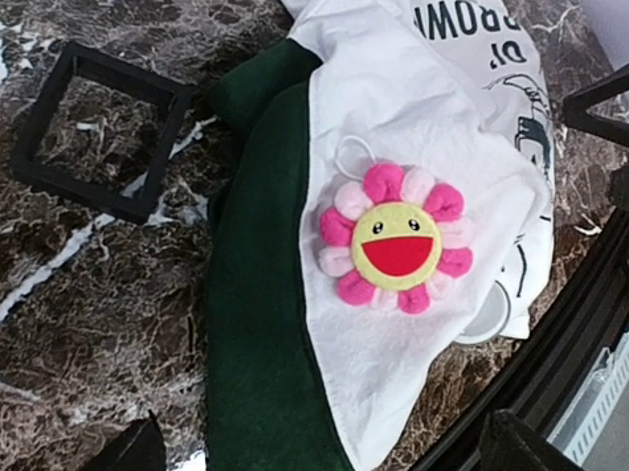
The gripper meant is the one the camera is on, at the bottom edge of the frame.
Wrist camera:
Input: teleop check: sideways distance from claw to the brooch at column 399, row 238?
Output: From here, 3.8 centimetres right.
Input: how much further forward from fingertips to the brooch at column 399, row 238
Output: Close to 10.8 centimetres.
